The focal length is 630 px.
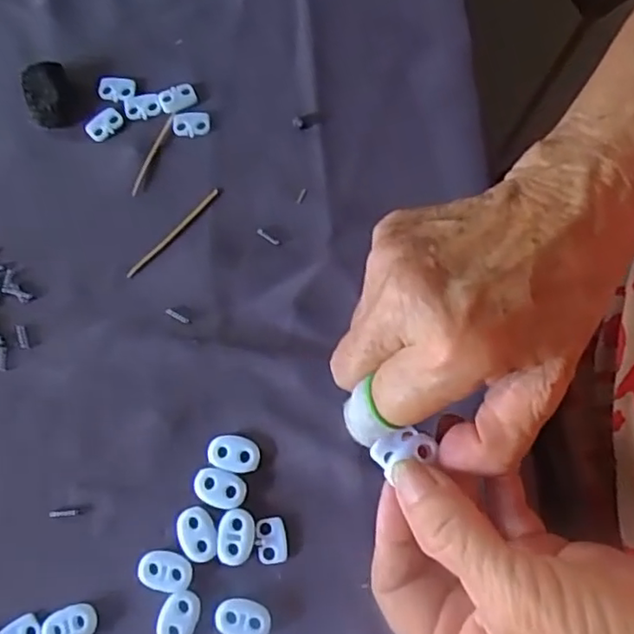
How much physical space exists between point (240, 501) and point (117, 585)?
0.06 m

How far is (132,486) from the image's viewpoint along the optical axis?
279mm

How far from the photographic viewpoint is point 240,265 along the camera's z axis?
300 mm

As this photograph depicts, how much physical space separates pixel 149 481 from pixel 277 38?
0.23 m

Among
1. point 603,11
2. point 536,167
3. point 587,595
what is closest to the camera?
point 587,595

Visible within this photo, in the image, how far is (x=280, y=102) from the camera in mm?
320

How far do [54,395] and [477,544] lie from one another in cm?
19.7

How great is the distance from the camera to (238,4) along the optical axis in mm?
336

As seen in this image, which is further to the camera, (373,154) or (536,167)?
(373,154)

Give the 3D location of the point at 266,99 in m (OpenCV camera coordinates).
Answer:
(-0.026, -0.110, 0.320)

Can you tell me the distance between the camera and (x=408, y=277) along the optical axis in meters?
0.20

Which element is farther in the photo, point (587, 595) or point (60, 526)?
point (60, 526)

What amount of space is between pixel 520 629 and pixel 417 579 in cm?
4.7

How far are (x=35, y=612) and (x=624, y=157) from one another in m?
0.29

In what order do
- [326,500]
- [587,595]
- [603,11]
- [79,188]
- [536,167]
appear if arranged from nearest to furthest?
[587,595] < [536,167] < [326,500] < [79,188] < [603,11]

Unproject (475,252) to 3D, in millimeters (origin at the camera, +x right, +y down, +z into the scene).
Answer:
(51, -21, 203)

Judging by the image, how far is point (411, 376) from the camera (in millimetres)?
202

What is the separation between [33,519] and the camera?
0.905 feet

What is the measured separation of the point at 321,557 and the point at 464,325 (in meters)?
0.13

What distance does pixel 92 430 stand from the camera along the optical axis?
284mm

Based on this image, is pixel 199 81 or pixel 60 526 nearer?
pixel 60 526

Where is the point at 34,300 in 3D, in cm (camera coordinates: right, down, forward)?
(-13.5, -0.8, 30.0)

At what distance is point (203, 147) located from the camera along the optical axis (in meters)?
0.32
